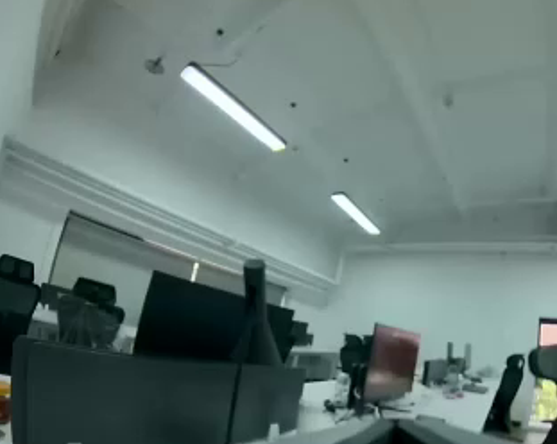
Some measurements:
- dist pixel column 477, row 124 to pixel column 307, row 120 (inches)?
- Close to 79.5 inches.
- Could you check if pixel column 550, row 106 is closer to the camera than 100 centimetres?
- No.
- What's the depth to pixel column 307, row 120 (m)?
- That's 3.438 metres.
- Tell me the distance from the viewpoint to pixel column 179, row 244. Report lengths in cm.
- It's about 387.1 centimetres away.
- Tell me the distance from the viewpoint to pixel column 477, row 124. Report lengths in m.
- It's 2.573 metres away.
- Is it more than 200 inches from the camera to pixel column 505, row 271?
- No.
